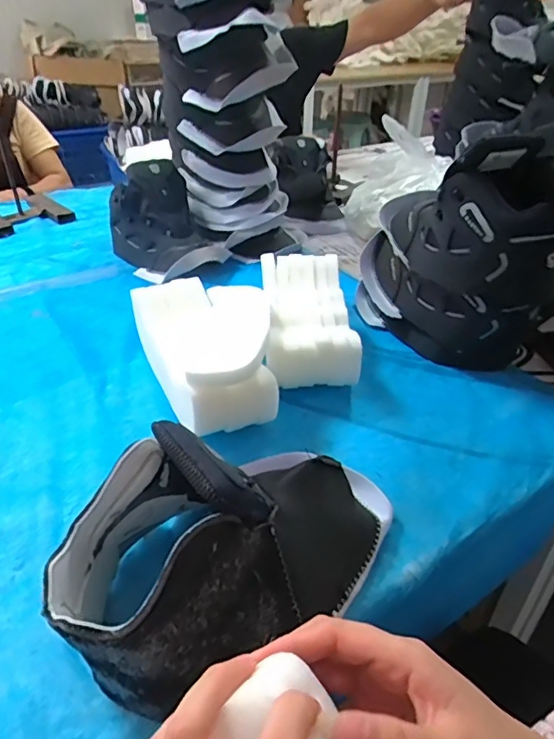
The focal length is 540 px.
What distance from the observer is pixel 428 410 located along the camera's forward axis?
633 mm

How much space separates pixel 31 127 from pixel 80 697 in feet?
4.837

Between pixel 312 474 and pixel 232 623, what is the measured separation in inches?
5.85

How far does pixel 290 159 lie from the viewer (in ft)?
3.536

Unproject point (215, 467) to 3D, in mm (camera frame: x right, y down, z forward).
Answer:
(-39, 63, 343)

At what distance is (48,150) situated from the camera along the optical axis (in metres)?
1.476

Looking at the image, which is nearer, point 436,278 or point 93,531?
point 93,531

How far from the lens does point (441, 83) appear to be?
2.352 meters

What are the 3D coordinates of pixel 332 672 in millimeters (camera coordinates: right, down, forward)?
(30, 160, 285)

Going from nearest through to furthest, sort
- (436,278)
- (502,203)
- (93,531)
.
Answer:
(93,531) < (502,203) < (436,278)

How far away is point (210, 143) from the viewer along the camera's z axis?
2.909 feet

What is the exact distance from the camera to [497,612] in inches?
32.88

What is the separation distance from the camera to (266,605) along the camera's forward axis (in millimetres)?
373

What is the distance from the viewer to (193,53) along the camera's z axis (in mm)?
796

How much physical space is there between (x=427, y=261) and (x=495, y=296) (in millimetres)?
94

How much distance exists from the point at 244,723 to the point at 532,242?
0.489 meters

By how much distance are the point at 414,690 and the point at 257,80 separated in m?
0.818

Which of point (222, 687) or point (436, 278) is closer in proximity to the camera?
point (222, 687)

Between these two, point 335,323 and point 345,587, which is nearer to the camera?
point 345,587

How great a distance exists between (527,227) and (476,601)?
56.4 centimetres

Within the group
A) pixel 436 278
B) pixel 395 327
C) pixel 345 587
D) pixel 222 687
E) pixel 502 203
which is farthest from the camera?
pixel 395 327

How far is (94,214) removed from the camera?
45.16 inches

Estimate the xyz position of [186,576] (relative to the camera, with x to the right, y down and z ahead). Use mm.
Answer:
(-53, 121, 316)
